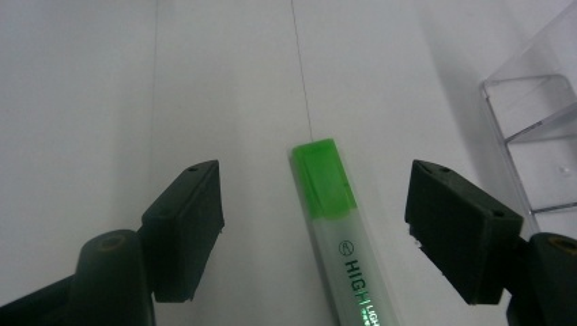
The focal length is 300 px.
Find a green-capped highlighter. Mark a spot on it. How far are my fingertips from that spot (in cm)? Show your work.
Where the fingertips would meet: at (311, 179), depth ~ 11.2 cm
Green-capped highlighter: at (364, 303), depth ~ 13.0 cm
Ahead = object depth - fingertip depth = 13.0 - 11.2 = 1.8 cm
Right of the fingertips ~ 2.5 cm
Down from the fingertips ~ 5.6 cm
Distance = sqrt(ahead**2 + right**2 + down**2) = sqrt(1.8**2 + 2.5**2 + 5.6**2) = 6.4 cm
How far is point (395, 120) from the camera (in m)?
0.17
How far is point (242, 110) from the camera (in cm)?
17.4
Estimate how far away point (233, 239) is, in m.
0.15
